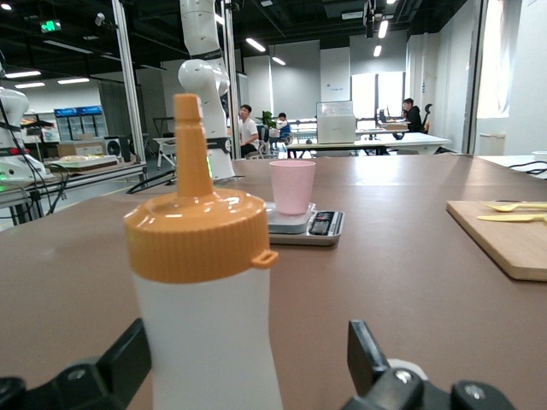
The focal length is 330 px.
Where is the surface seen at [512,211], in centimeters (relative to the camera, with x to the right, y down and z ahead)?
(41.8, 0.9, 57.9)

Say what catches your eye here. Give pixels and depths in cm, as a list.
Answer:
- sauce bottle (205, 316): 11.8 cm

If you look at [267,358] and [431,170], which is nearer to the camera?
[267,358]

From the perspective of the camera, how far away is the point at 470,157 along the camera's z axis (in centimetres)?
147.0

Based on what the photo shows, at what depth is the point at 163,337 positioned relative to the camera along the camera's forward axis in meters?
0.124

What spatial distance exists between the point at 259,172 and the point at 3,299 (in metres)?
1.001

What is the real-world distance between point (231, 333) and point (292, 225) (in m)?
0.392

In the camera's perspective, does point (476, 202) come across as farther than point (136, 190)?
No

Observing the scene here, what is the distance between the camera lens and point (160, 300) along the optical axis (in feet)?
0.388

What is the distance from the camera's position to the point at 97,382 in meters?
0.102

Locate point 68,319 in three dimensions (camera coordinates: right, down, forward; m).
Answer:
(-0.217, 0.118, 0.343)

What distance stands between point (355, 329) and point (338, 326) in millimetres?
186

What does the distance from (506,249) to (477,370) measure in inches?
9.25

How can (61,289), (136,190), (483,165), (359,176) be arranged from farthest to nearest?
(483,165), (359,176), (136,190), (61,289)

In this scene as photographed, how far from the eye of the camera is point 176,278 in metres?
0.113

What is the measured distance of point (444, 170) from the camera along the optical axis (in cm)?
116.7

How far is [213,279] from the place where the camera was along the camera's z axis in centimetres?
11.5

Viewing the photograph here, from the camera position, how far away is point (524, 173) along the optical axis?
1033 mm
